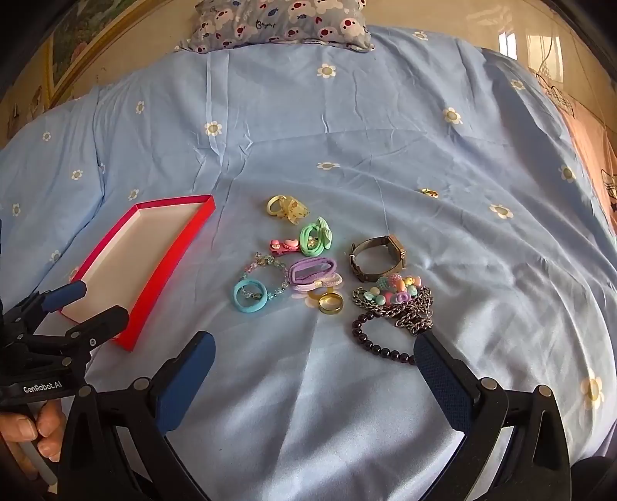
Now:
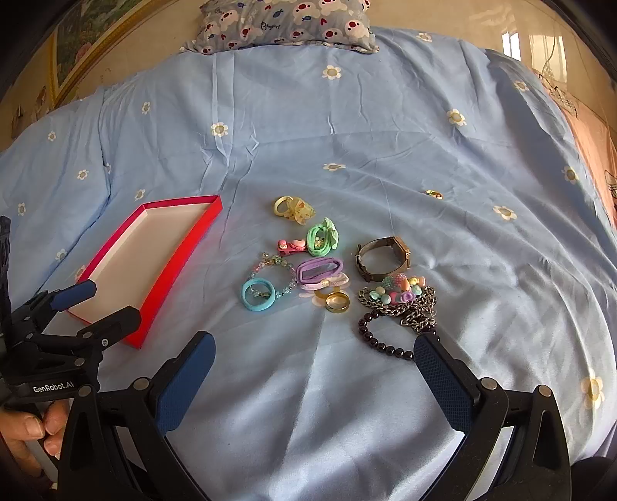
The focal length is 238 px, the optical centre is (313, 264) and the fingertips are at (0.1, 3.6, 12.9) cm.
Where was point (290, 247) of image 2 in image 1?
[283, 247]
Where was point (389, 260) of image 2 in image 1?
[383, 260]
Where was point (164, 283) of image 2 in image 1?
[155, 283]
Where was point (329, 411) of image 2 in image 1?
[322, 416]
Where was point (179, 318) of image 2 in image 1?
[171, 319]
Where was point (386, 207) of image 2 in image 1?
[382, 206]
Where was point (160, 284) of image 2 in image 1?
[152, 285]
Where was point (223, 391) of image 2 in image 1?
[214, 396]
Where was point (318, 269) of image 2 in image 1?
[311, 270]
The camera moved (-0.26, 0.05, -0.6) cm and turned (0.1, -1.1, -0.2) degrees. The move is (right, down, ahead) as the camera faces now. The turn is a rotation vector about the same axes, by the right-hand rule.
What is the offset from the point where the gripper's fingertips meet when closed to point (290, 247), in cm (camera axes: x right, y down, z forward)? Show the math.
Same point in image 1: (283, 247)
Lens distortion: small
With the camera's turn undone = (283, 247) rotated by (-0.1, 1.1, 0.2) degrees = (288, 247)
Parallax in x = 288 − 290 = -2 px, too small to triangulate
Depth by eye ≈ 28.8 cm
Right of the camera = (x − centre x) × depth / focal length = (290 − 313) × 28.8 / 238 = -2.8 cm
Down from the camera = (y − centre y) × depth / focal length = (247 − 264) × 28.8 / 238 = -2.1 cm
Offset = (right, down, depth) − fingertips = (-2.8, -2.1, 28.8) − (0.1, 3.6, 12.9) = (-2.9, -5.7, 15.9) cm
Between the fingers? no
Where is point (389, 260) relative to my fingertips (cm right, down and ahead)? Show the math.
Same point in image 1: (383, 260)
Lens distortion: small
With the camera's turn undone = (383, 260) rotated by (-0.1, 1.1, 0.2) degrees = (388, 261)
Parallax in x = 388 − 389 = -1 px, too small to triangulate
Depth by eye ≈ 25.7 cm
Right of the camera ≈ 8.4 cm
Down from the camera ≈ -0.4 cm
Offset = (right, down, depth) − fingertips = (8.4, -0.4, 25.7) − (0.1, 3.6, 12.9) = (8.3, -4.0, 12.8) cm
Between the fingers? no
